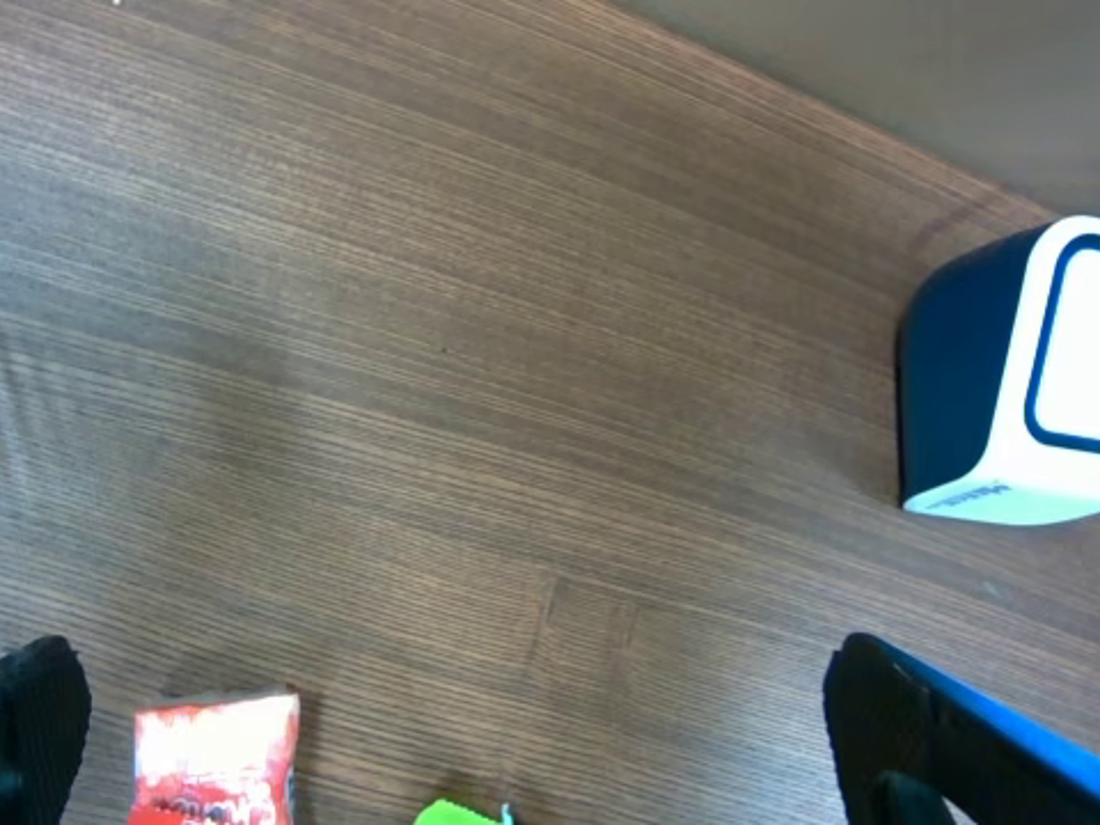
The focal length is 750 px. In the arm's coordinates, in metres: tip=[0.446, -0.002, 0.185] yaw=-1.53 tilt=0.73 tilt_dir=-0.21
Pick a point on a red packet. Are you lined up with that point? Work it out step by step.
Red packet: pixel (216, 745)
Where the gripper would land if lowered vertically: (341, 627)
Offset right in the image: about -0.041 m
Offset up in the image: about -0.036 m
Image right, in the arm's axes = (cos(yaw), sin(yaw)) = (cos(-1.53), sin(-1.53)) = (0.041, -0.999)
Image up, in the arm's axes = (-sin(yaw), cos(yaw)) = (0.999, 0.041)
Move = offset right * image right + offset up * image up = -0.041 * (0.041, -0.999) + (-0.036) * (0.999, 0.041) = (-0.038, 0.039) m
New position = tip + move = (0.446, -0.002) + (-0.038, 0.039) = (0.408, 0.037) m
Length of the move = sqrt((-0.038)^2 + 0.039^2) = 0.054 m
Lined up (within 0.02 m)? 0.054 >= 0.02, so no
